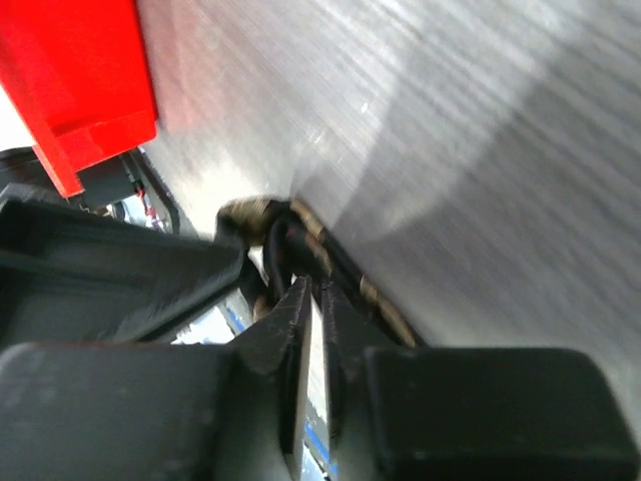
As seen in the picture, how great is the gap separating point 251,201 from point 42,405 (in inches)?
5.52

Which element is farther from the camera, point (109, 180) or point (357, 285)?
point (109, 180)

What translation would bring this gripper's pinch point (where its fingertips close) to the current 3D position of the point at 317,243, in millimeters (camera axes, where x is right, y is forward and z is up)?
(1, 7, 17)

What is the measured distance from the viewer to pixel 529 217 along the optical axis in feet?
0.27

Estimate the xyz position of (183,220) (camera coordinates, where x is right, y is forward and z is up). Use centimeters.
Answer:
(-13.6, 38.6, 1.9)

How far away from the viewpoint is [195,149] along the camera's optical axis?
9.76 inches

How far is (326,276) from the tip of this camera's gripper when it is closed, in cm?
0.7

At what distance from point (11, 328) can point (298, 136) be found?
4.44 inches

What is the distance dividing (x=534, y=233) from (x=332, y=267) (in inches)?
3.22

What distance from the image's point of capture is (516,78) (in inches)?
2.84

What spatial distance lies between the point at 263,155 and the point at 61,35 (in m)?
0.13

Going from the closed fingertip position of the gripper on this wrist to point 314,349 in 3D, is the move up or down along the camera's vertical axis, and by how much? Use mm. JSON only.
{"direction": "down", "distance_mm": 47}

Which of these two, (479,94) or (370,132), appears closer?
(479,94)

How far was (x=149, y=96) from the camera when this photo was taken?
0.859 feet

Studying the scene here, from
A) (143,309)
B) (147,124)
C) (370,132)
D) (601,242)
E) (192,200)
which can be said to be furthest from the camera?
(192,200)

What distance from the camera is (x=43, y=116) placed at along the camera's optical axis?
0.22 meters

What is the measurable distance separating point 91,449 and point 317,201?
0.13 m

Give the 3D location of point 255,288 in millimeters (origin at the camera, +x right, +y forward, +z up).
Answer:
(-27, 160, -20)

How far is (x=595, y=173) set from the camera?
68 mm

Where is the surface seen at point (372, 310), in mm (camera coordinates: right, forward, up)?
(19, 146, -26)

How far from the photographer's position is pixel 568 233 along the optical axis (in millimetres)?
77

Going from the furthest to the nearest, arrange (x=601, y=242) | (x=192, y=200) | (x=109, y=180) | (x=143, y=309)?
(x=109, y=180)
(x=192, y=200)
(x=143, y=309)
(x=601, y=242)

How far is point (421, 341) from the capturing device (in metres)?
0.14

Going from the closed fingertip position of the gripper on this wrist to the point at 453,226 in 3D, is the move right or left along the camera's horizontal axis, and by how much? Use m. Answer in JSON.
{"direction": "right", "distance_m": 0.037}

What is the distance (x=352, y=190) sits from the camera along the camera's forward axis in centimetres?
13.1

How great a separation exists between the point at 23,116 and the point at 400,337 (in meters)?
0.23

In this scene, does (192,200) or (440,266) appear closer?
(440,266)
